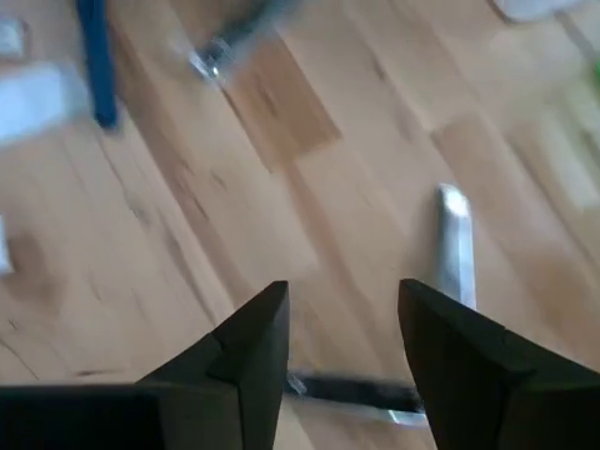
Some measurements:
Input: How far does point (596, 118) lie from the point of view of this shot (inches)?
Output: Somewhere near 9.6 in.
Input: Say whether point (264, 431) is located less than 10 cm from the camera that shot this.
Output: yes
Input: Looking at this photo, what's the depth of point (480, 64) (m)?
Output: I'd say 0.238 m.
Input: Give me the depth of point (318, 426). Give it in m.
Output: I'd estimate 0.171 m.
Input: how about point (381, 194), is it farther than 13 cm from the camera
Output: yes
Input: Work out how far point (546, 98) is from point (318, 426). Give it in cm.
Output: 22.7 cm
